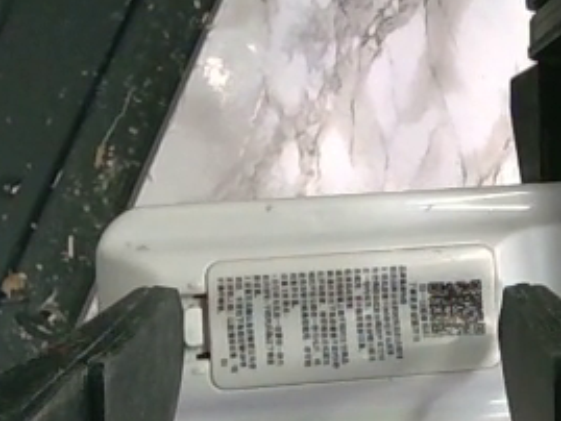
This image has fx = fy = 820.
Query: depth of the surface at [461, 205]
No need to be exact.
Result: 0.16 metres
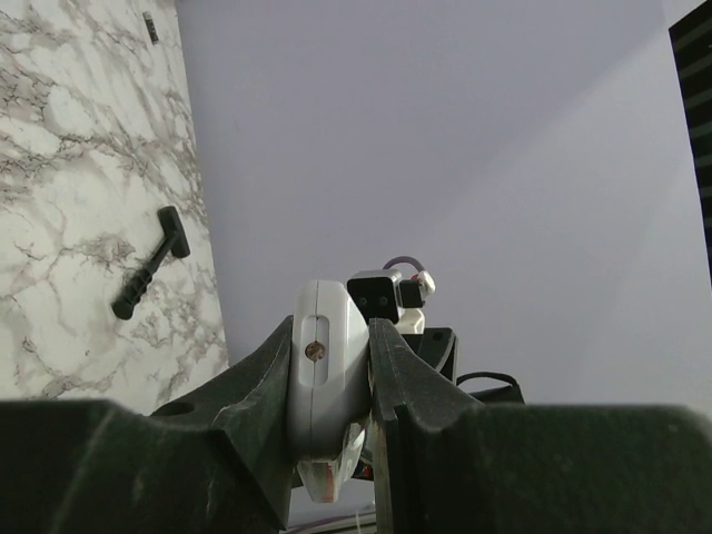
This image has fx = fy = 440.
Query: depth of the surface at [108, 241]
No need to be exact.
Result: 0.44 metres
